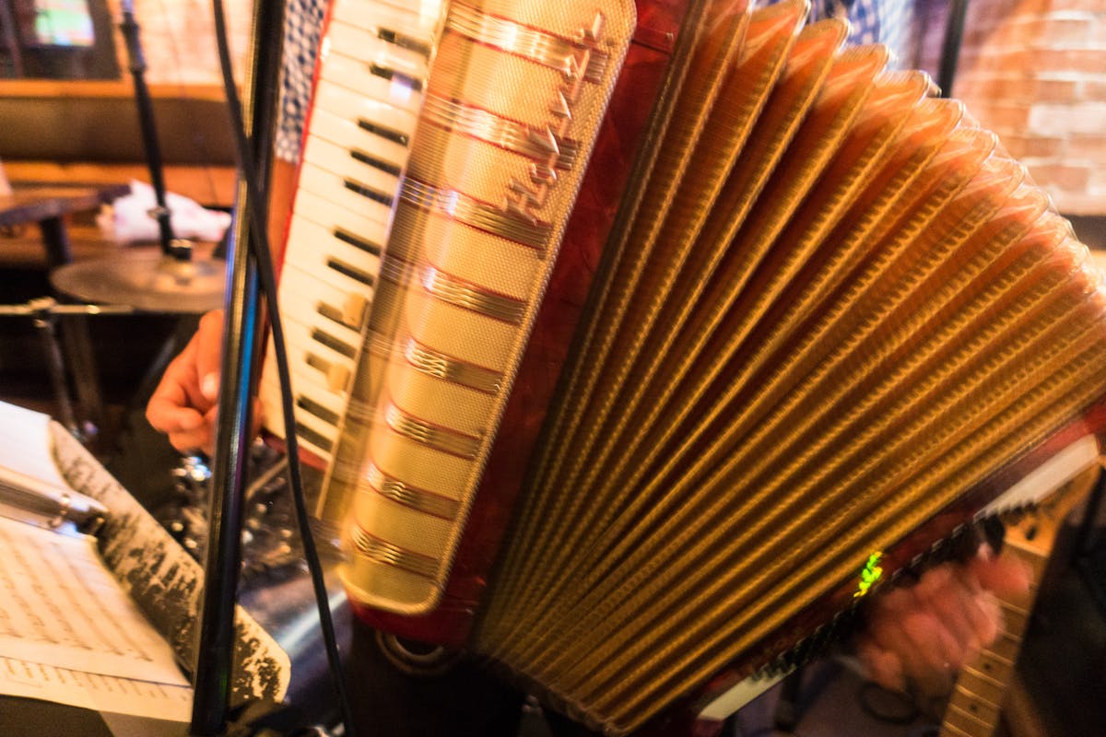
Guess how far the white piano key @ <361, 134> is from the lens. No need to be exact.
Approx. 99 centimeters.
